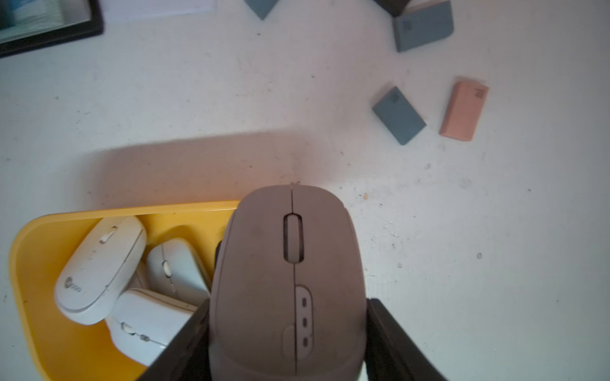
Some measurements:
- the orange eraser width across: 3.0 centimeters
